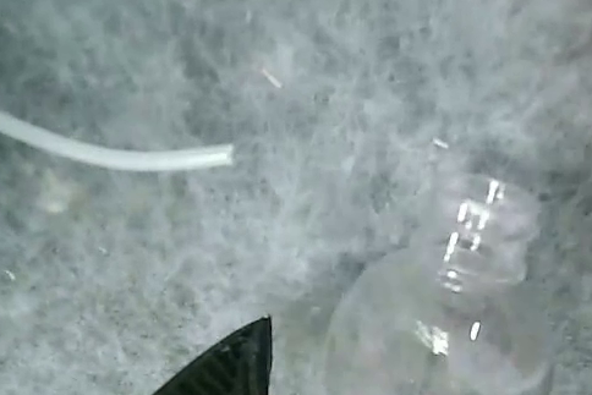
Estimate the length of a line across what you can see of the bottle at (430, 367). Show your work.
Real size ~ 5.5 cm
Edge pixels: (325, 348), (548, 390)
Size in the image = sqrt((548 - 325)**2 + (390 - 348)**2) = 227 px
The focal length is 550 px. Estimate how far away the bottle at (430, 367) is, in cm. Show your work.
Distance from the camera = focal length * real size / size in the image = 550 * 5.5 / 227 = 13.3 cm
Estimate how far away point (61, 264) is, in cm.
12.0
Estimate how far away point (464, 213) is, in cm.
10.8
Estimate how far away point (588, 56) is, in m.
0.09
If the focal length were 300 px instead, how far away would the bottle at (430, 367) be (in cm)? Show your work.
Distance from the camera = focal length * real size / size in the image = 300 * 5.5 / 227 = 7.3 cm
